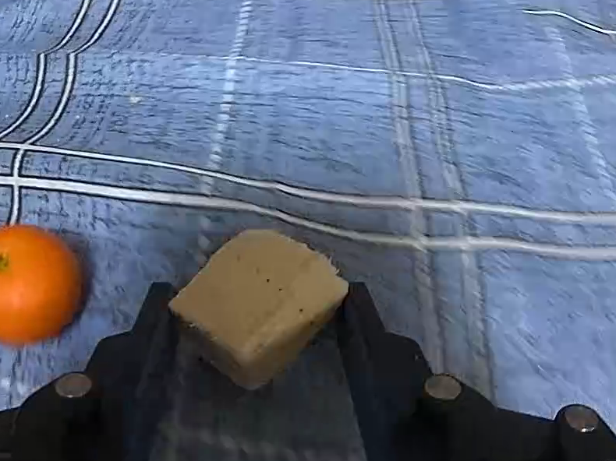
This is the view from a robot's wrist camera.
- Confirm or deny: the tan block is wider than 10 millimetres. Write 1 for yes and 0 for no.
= 1
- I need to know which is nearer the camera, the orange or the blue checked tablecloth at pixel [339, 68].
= orange
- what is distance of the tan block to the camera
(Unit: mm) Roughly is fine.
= 102
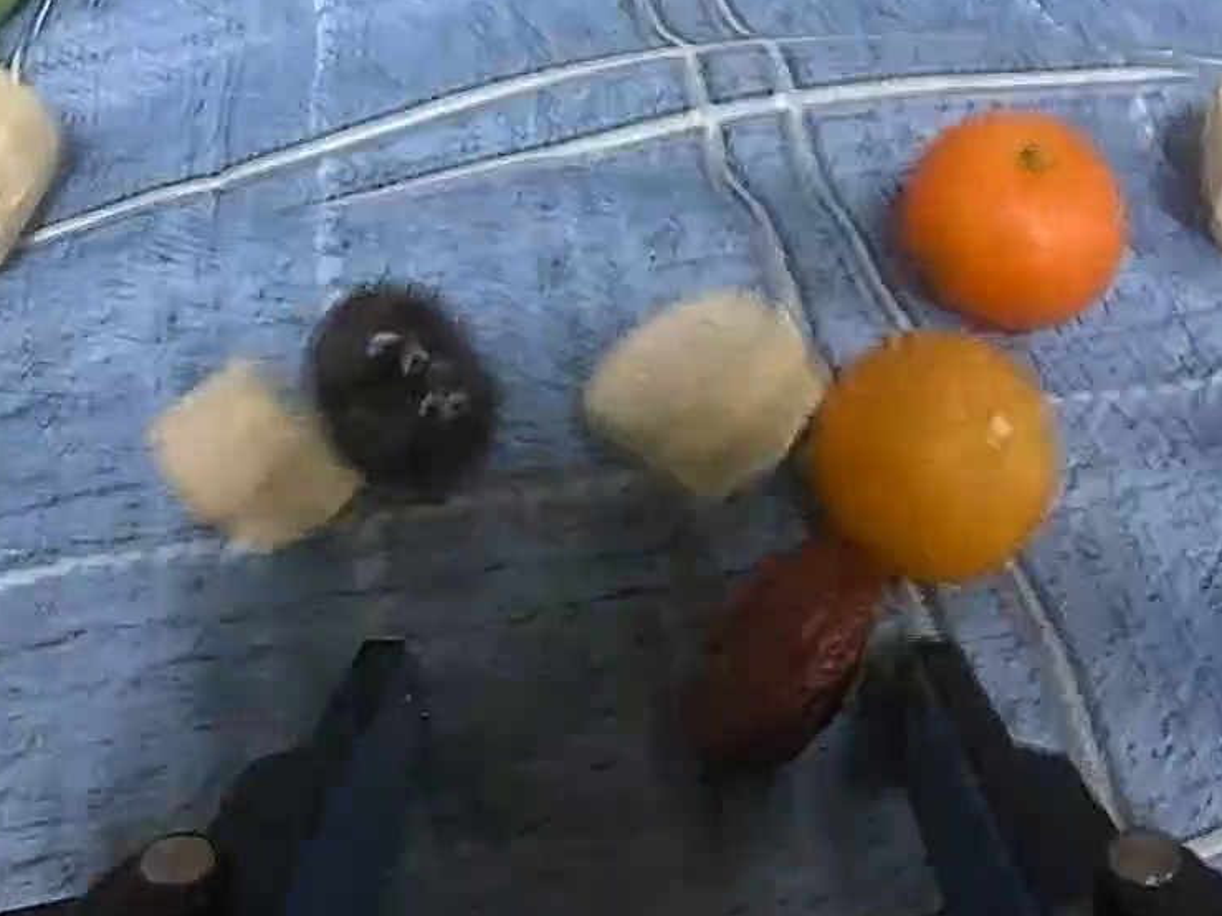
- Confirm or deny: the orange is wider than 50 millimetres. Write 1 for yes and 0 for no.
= 0
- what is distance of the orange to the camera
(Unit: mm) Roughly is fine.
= 118
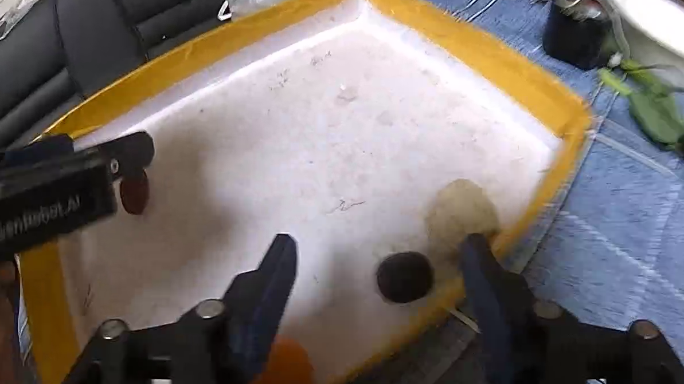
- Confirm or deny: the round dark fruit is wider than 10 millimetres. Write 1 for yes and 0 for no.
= 1
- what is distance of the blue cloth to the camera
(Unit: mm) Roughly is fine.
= 149
